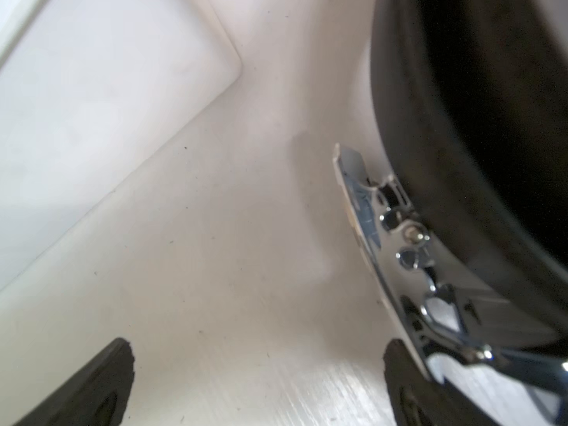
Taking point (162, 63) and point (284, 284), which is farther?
point (284, 284)

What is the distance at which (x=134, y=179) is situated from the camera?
141 millimetres

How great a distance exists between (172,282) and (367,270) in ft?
0.325

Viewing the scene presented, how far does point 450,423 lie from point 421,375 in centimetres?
1.2

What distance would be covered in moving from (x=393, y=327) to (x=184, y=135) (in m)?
0.126

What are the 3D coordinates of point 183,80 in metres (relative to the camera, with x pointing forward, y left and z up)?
(0.105, 0.043, 0.052)

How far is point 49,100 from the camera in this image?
0.081 m

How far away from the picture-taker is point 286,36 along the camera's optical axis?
114 millimetres

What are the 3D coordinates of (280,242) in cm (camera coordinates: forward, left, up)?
(12.0, 0.2, -1.2)

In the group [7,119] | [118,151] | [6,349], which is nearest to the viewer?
[7,119]

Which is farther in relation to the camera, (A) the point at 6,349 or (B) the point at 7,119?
(A) the point at 6,349

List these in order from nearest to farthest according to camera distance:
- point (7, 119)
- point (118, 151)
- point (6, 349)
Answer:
point (7, 119) → point (118, 151) → point (6, 349)

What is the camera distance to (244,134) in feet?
0.399

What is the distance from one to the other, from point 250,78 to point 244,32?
20 millimetres

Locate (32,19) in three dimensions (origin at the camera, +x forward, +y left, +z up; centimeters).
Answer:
(6.0, 6.6, 4.7)

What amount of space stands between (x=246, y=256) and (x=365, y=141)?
0.071 metres

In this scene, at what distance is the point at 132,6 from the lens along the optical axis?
7.0 centimetres

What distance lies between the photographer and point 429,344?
8.5 cm

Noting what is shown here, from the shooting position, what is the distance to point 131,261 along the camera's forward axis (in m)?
0.144

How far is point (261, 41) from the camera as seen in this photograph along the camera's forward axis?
11.7cm

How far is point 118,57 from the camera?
0.081m

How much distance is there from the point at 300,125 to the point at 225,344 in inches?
4.15

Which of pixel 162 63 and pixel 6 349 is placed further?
pixel 6 349
